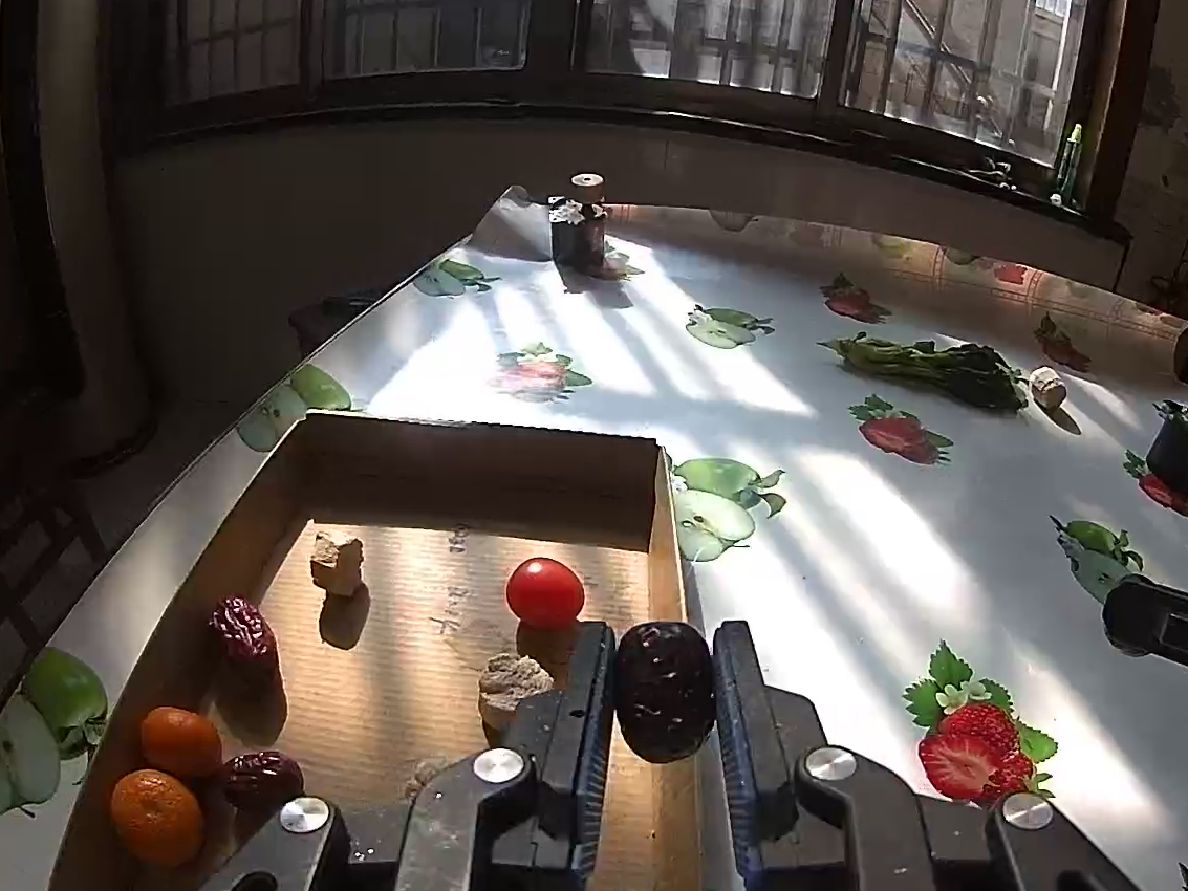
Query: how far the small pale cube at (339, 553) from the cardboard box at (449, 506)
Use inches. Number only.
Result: 3
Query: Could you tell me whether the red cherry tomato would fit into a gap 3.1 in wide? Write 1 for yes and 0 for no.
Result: 1
